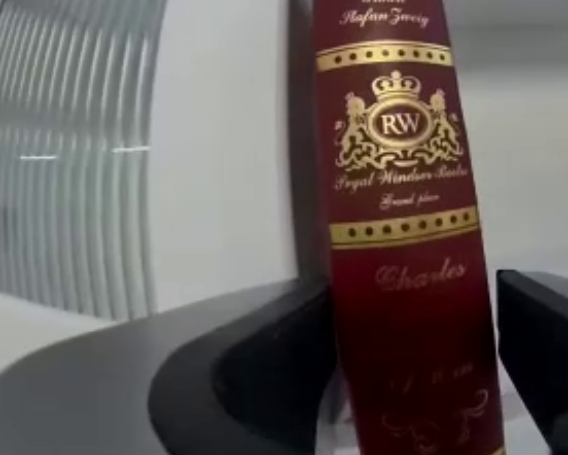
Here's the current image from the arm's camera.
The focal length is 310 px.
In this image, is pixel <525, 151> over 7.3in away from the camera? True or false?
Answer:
true
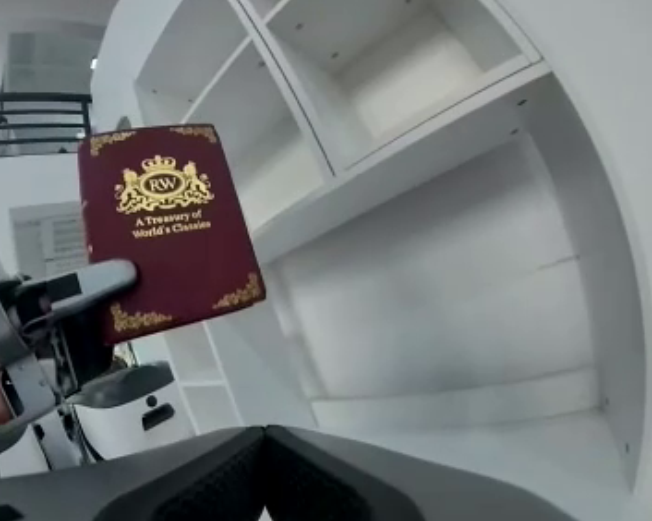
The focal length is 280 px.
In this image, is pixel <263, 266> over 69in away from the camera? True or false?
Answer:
false
